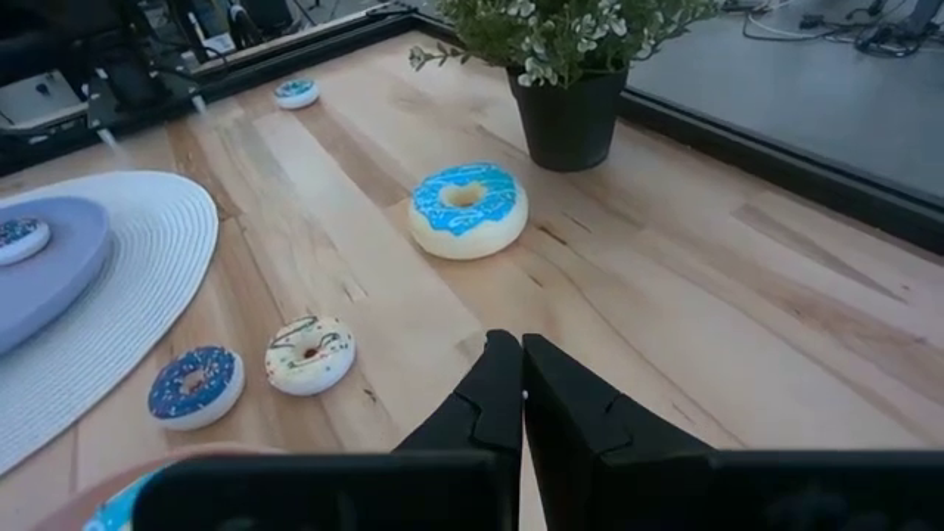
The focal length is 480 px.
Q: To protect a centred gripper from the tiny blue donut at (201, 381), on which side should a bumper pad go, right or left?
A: left
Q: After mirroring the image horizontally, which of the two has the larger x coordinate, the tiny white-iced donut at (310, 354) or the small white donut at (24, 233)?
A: the small white donut
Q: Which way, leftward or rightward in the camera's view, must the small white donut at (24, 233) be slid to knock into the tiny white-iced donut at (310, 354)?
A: rightward
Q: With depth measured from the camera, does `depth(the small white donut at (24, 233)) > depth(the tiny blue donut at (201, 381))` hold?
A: yes
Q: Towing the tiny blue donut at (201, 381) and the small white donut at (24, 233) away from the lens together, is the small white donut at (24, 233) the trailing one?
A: no
